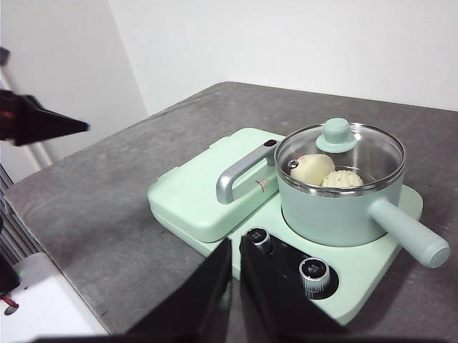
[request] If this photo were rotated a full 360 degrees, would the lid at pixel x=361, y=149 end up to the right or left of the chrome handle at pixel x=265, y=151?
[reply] right
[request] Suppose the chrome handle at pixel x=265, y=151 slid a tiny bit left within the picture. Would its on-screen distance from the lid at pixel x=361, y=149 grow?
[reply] yes
